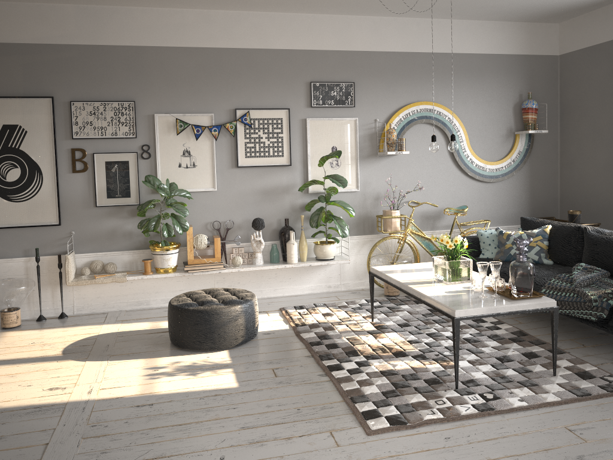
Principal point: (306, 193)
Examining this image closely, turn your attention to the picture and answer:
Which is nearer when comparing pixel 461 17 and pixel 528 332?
pixel 528 332

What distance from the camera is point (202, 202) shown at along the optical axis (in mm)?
5460

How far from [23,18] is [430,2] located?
12.9 ft

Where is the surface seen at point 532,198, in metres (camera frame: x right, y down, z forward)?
(2.73, 0.06, 6.40)

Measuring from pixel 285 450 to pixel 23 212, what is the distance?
3701 mm

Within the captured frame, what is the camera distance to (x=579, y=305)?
3840 mm

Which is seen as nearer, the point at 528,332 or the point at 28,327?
the point at 528,332

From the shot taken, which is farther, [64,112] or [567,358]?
[64,112]

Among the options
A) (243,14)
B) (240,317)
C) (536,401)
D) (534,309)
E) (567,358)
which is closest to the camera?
(536,401)

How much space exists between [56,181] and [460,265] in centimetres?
379

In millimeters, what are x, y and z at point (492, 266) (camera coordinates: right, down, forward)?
(1215, 472, 3451)

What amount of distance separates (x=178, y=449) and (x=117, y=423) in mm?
502

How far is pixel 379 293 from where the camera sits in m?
5.69

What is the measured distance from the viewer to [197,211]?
5.45 m

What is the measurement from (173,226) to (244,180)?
91 cm

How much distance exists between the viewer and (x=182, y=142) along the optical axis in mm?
5362

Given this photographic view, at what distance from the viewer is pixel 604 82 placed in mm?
5737

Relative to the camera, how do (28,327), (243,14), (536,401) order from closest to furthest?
1. (536,401)
2. (28,327)
3. (243,14)

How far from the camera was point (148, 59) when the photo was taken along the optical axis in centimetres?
526

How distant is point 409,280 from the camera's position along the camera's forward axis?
401 cm

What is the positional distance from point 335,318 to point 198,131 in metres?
2.29

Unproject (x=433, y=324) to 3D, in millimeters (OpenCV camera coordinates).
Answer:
(1077, 1110, 4504)

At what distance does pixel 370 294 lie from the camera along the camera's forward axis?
4.58 meters
